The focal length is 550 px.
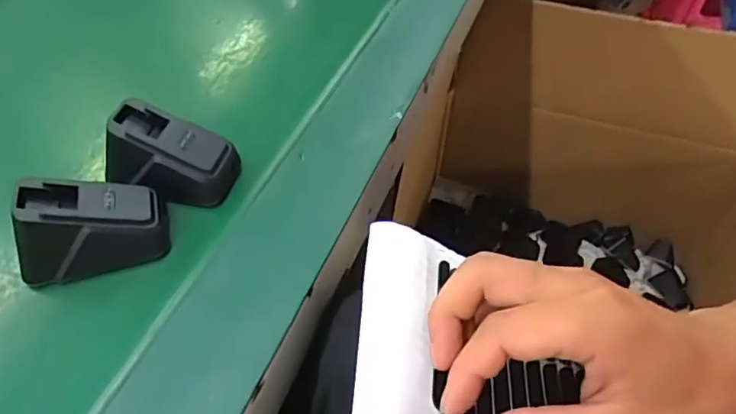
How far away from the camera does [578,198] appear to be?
992 mm

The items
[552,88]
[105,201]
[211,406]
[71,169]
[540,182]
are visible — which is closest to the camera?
[211,406]

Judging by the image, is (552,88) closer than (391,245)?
No

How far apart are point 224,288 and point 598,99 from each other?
72.7cm

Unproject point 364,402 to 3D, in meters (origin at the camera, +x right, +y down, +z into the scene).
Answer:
(-0.001, 0.080, 0.225)

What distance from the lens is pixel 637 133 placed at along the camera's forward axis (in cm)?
85.8

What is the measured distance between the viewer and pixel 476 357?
8.85 inches

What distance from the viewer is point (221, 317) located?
0.851ft

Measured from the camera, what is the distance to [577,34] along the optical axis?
758 millimetres

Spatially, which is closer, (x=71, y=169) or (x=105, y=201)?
(x=105, y=201)

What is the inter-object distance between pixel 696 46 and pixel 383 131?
0.622m

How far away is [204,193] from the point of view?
0.299m

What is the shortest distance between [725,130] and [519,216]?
0.338 meters

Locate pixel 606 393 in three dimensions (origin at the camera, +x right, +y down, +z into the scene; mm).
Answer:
(95, 75, 219)

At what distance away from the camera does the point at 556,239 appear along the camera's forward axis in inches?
38.69

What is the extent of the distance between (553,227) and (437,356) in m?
0.801

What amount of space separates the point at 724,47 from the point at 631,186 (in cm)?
26.7

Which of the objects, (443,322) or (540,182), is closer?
(443,322)

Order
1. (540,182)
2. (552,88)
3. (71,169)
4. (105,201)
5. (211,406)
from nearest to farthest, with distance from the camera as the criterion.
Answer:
(211,406) → (105,201) → (552,88) → (540,182) → (71,169)

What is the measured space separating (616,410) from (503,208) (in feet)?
2.728

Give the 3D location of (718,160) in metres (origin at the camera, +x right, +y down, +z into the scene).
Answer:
(0.540, -0.072, 0.844)

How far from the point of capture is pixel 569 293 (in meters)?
0.224

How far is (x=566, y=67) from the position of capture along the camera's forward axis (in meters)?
0.793
